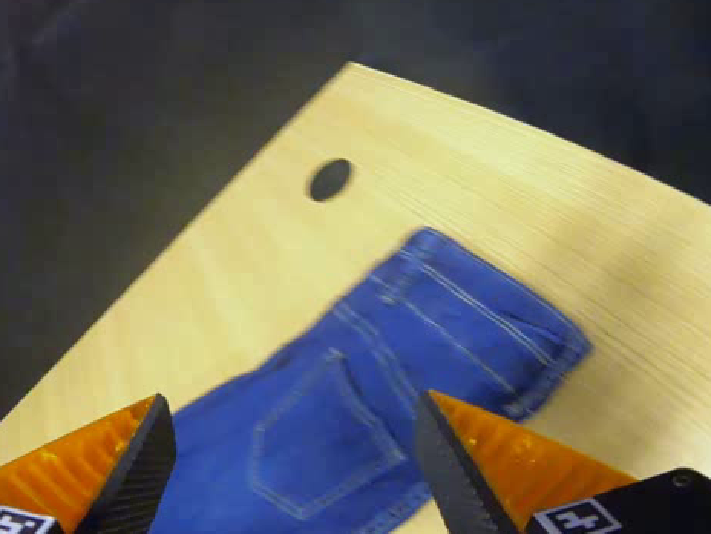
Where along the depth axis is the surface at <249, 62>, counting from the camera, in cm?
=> 46.7 cm
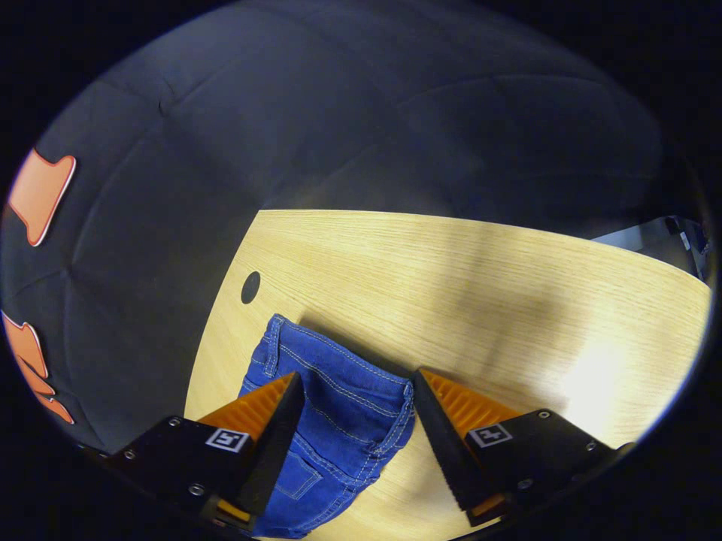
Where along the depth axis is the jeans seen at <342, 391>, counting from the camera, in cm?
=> 14.1 cm
